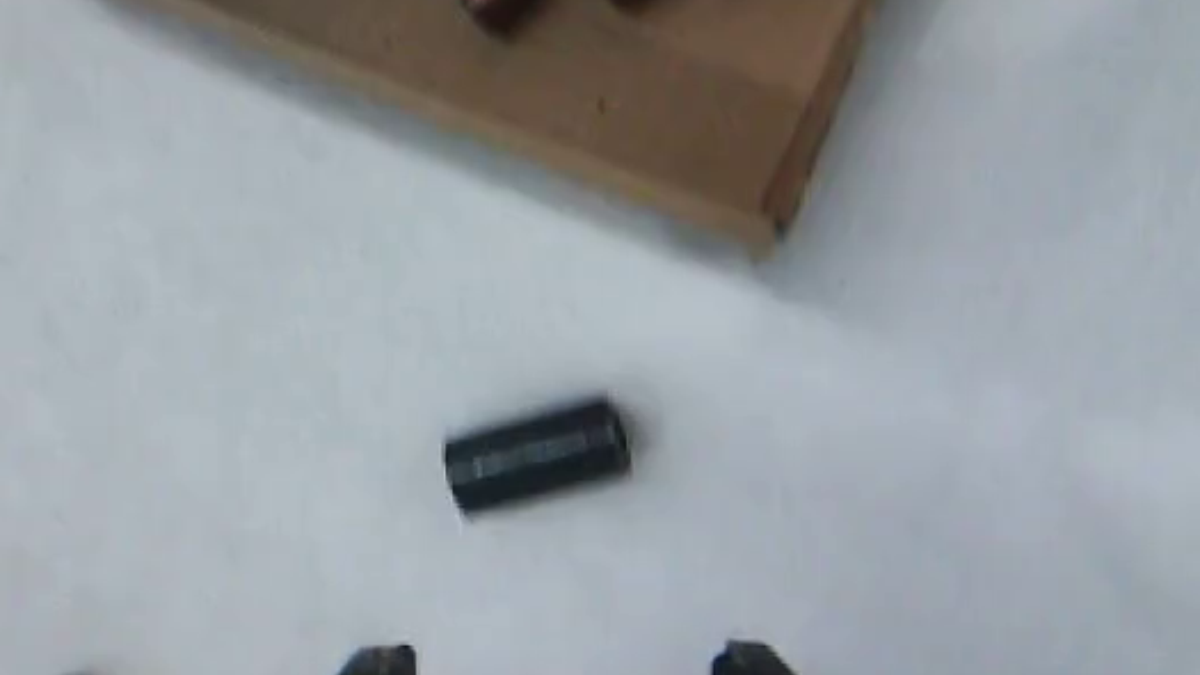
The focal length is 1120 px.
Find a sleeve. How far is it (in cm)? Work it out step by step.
Position in the image: (540, 454)
Edges: (447, 478), (626, 431)
Size in pixels = √((626 - 447)² + (478 - 431)²) = 185 px
Physical size ≈ 3.7 cm
Distance from the camera = focal length · physical size / size in pixels = 1120 · 3.7 / 185 = 22.4 cm
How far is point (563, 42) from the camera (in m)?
0.222
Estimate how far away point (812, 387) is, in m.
0.223
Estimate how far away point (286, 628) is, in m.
0.240
